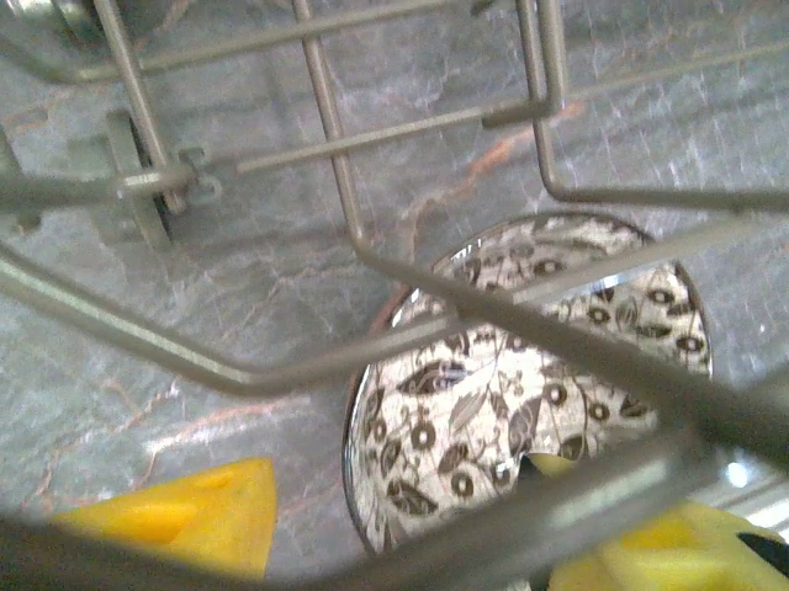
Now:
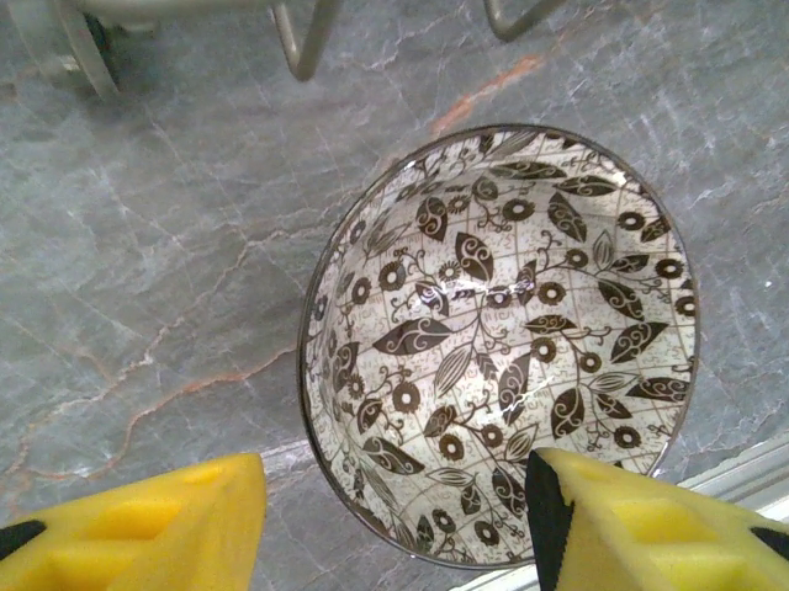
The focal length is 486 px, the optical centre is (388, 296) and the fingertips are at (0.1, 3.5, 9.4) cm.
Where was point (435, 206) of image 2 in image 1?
[472, 262]
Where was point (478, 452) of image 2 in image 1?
[487, 490]
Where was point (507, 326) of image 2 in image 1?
[522, 369]
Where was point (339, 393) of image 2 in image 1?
[367, 442]
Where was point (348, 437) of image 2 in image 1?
[375, 488]
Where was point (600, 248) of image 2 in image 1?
[624, 311]
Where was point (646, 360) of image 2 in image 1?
[654, 419]
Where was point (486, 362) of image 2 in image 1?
[499, 402]
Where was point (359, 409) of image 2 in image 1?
[382, 452]
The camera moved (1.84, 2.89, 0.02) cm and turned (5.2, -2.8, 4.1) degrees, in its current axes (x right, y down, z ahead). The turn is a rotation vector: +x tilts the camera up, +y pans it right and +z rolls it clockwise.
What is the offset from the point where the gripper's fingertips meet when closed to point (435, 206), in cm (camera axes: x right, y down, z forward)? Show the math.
Match in image 1: (472, 262)
Lens distortion: small
With the camera's turn undone = (472, 262) rotated by (-5.2, 2.8, -4.1) degrees = (495, 299)
Disparity in y = 299 - 206 = 93 px
Pixels from centre = 299 - 296 = 3 px
Depth = (focal length * move down - pixels from centre * move ahead) / disparity = (486 * 2.89 - 3 * 0.02) / 93 = (1404.54 - 0.06) / 93 = 1404.48 / 93 = 15.1 cm
Right of the camera = (x - centre x) * depth / focal length = (435 - 388) * 15.1 / 486 = 1.5 cm
Down from the camera = (y - centre y) * depth / focal length = (206 - 296) * 15.1 / 486 = -2.8 cm
Offset = (right, down, depth) - fingertips = (1.5, -2.8, 15.1) - (0.1, 3.5, 9.4) = (1.4, -6.3, 5.7) cm
Would the fingertips close on that exact spot? no
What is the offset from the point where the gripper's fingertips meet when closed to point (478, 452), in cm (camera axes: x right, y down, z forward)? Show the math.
Match in image 1: (487, 490)
Lens distortion: small
With the camera's turn undone = (487, 490) rotated by (-5.2, 2.8, -4.1) degrees = (533, 537)
Disparity in y = 537 - 452 = 85 px
Pixels from centre = 537 - 296 = 241 px
Depth = (focal length * move down - pixels from centre * move ahead) / disparity = (486 * 2.89 - 241 * 0.02) / 85 = (1404.54 - 4.82) / 85 = 1399.72 / 85 = 16.5 cm
Right of the camera = (x - centre x) * depth / focal length = (478 - 388) * 16.5 / 486 = 3.1 cm
Down from the camera = (y - centre y) * depth / focal length = (452 - 296) * 16.5 / 486 = 5.3 cm
Offset = (right, down, depth) - fingertips = (3.1, 5.3, 16.5) - (0.1, 3.5, 9.4) = (3.0, 1.8, 7.1) cm
Would the fingertips close on that exact spot? no
